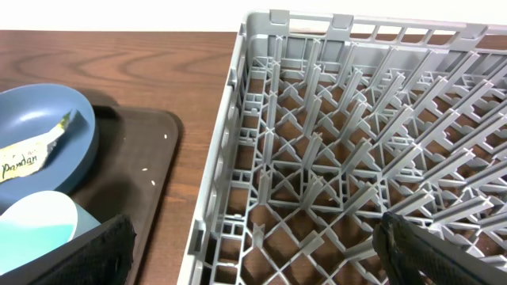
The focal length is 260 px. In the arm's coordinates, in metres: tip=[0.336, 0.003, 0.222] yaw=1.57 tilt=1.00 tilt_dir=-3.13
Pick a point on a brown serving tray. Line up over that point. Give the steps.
Brown serving tray: pixel (122, 186)
Spot straight below the gripper: (255, 283)
Error right in the image ≈ -0.179 m
Error up in the image ≈ 0.114 m
Image right, in the arm's axes = (cos(yaw), sin(yaw)) = (cos(1.57), sin(1.57)) = (0.001, 1.000)
Image up, in the arm's axes = (-sin(yaw), cos(yaw)) = (-1.000, 0.001)
Move = error right × image right + error up × image up = -0.179 × (0.001, 1.000) + 0.114 × (-1.000, 0.001) = (-0.114, -0.179) m
Goal = tip + move = (0.336, 0.003) + (-0.114, -0.179) = (0.222, -0.176) m
Length of the move = √((-0.114)² + (-0.179)²) = 0.212 m
Lined up to begin with (within 0.02 m)? 0.212 ≥ 0.02, so no
